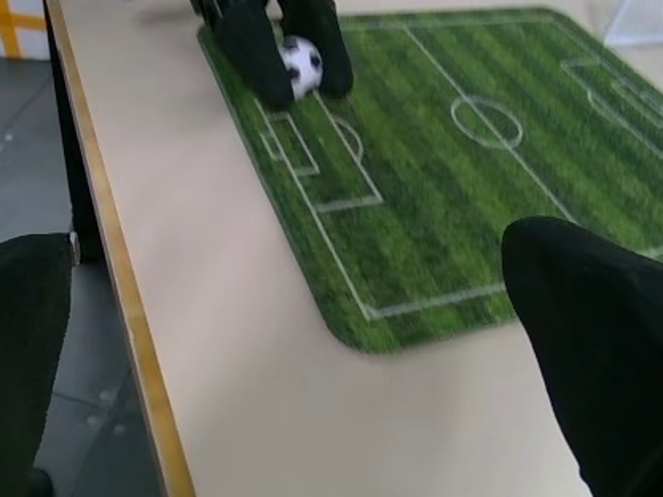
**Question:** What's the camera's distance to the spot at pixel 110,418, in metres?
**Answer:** 0.989

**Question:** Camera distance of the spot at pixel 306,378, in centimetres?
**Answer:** 18.9

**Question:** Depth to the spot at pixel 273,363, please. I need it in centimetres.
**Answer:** 18.9

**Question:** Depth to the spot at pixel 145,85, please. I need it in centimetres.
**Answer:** 26.5

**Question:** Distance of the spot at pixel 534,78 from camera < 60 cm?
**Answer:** yes

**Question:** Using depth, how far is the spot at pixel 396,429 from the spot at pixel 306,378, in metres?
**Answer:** 0.029

